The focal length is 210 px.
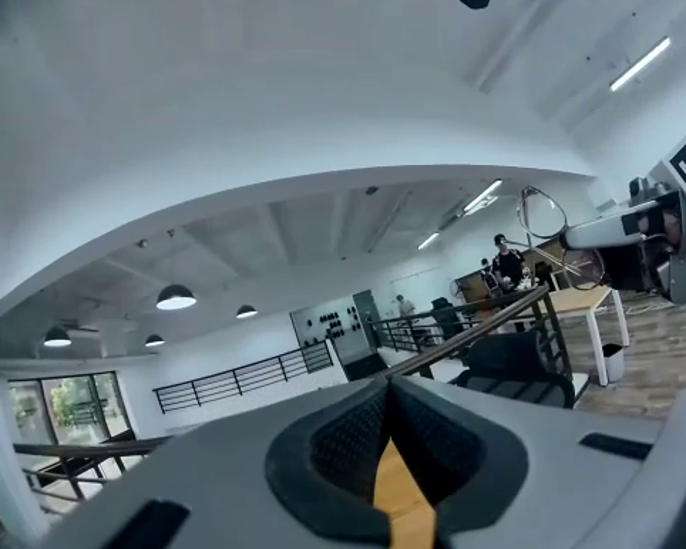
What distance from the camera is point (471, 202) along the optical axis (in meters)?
4.673

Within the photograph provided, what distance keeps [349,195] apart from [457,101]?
9.063 ft

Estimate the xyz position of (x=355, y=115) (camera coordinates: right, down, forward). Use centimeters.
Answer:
(5.4, -129.4, 152.9)

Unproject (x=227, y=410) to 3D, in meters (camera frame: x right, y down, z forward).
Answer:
(-3.690, 4.086, 5.759)

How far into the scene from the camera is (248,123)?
1.381 m

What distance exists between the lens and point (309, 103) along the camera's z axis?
1.510 m

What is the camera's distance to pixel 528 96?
2095 mm

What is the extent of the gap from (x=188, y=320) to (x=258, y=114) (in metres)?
6.533

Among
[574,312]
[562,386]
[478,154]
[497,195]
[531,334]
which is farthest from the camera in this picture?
[497,195]

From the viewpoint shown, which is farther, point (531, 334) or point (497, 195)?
point (497, 195)

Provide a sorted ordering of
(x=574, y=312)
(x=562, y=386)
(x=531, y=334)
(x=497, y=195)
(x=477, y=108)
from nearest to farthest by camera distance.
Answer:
(x=562, y=386) → (x=531, y=334) → (x=574, y=312) → (x=477, y=108) → (x=497, y=195)

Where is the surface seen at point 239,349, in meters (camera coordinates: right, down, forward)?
(-3.264, 2.293, 6.404)

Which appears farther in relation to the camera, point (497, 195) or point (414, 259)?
point (414, 259)

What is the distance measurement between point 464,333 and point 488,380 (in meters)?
0.544

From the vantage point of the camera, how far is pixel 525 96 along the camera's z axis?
2.104m

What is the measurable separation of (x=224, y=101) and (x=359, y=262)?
20.561ft

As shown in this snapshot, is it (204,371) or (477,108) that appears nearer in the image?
(477,108)

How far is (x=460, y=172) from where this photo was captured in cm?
165.0

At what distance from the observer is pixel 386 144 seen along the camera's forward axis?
1.469 metres

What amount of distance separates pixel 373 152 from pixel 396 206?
3.874 metres

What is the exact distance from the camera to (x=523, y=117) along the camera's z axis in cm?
215.4

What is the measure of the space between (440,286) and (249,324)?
6597 mm

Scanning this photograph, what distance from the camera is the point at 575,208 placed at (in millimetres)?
3130
